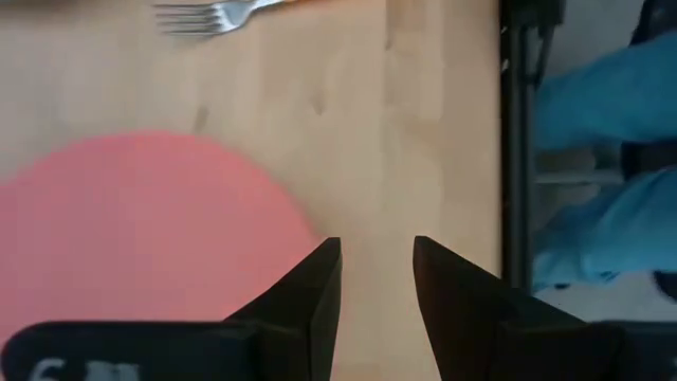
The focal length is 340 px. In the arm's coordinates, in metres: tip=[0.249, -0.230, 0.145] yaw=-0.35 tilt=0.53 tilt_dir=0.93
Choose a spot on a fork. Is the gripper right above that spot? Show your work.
Fork: pixel (213, 19)
Spot straight below the gripper: (321, 250)
Offset right in the image ≈ -0.086 m
Offset up in the image ≈ 0.172 m
Image right, in the arm's axes = (cos(yaw), sin(yaw)) = (cos(-0.35), sin(-0.35)) = (0.939, -0.343)
Image up, in the arm's axes = (-sin(yaw), cos(yaw)) = (0.343, 0.939)
Move = offset right × image right + offset up × image up = -0.086 × (0.939, -0.343) + 0.172 × (0.343, 0.939) = (-0.022, 0.191) m
New position = tip + move = (0.249, -0.230) + (-0.022, 0.191) = (0.227, -0.039) m
Distance to move = √((-0.022)² + 0.191²) = 0.192 m
Lined up (within 0.02 m)? 0.192 ≥ 0.02, so no
